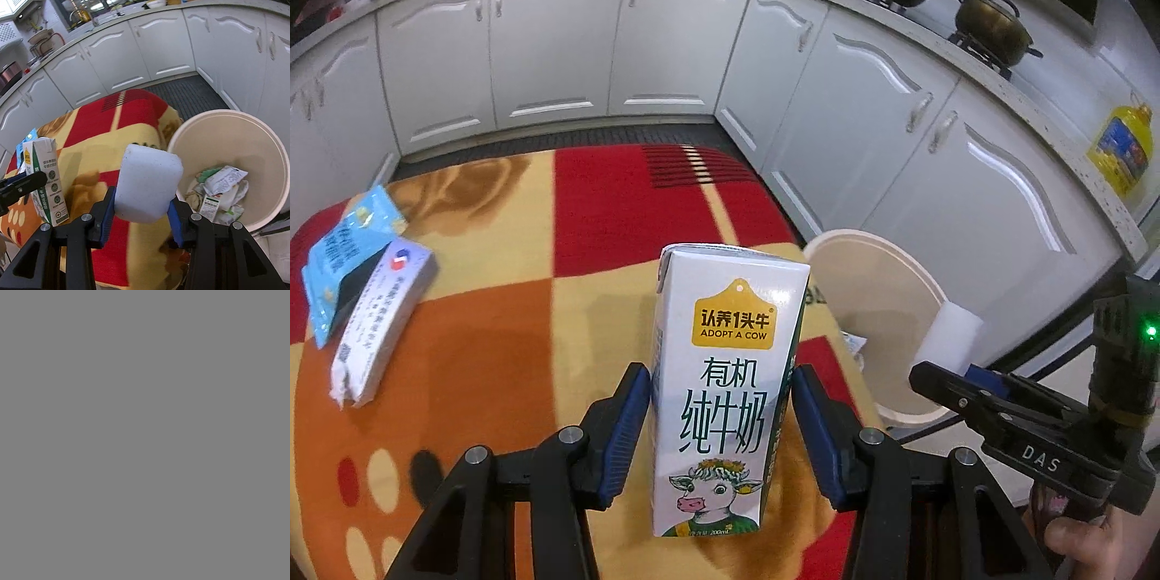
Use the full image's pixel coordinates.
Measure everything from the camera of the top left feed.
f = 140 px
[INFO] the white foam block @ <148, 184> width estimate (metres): 0.04
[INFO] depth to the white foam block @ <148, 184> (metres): 0.09
